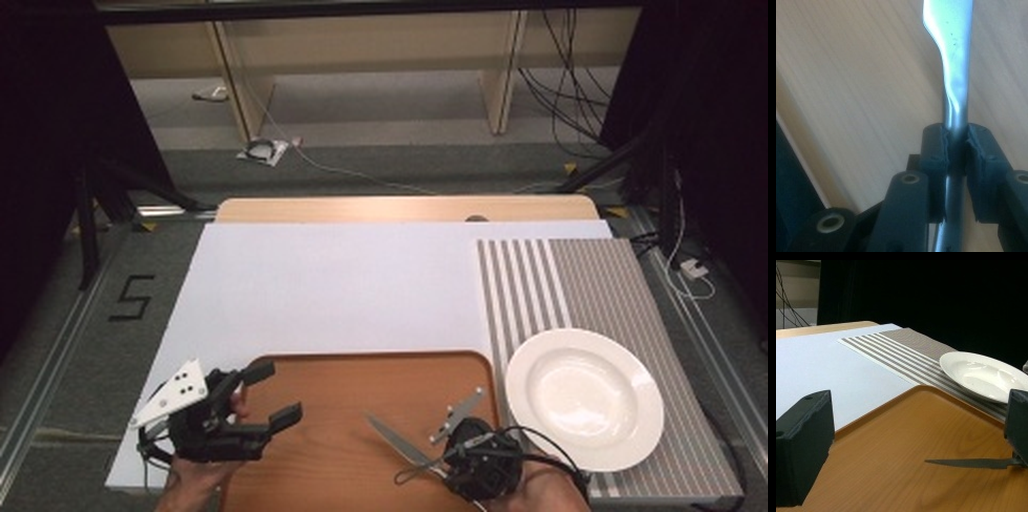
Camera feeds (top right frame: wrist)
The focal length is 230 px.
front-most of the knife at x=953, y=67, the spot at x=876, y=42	knife at x=953, y=67
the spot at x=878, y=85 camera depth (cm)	13.4
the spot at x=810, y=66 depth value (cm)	14.6
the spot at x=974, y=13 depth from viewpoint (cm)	11.9
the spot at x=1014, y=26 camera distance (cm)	11.4
